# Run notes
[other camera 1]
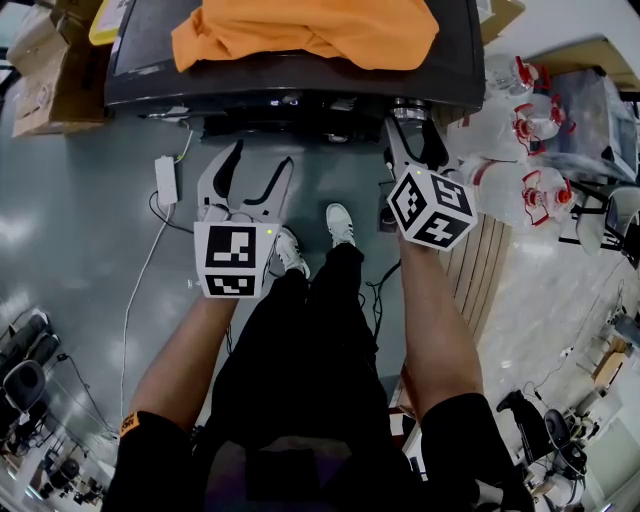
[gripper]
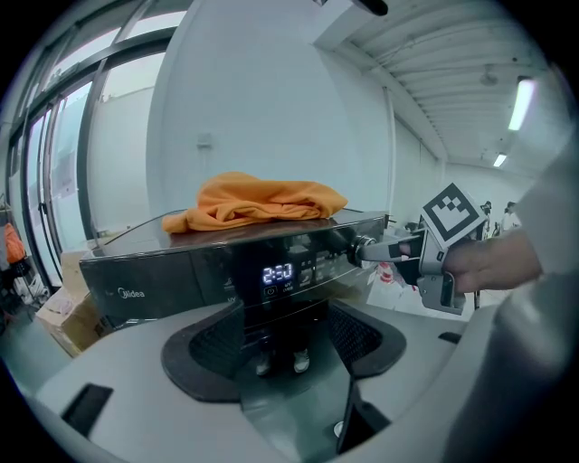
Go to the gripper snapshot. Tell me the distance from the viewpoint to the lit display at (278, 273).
175 millimetres or so.

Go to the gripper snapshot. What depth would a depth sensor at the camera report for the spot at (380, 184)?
1382 millimetres, roughly.

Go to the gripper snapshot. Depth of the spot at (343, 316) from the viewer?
71 millimetres from the camera.

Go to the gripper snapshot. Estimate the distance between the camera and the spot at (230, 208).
I'd estimate 175 millimetres.

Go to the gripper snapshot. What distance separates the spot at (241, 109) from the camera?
Close to 672 millimetres.

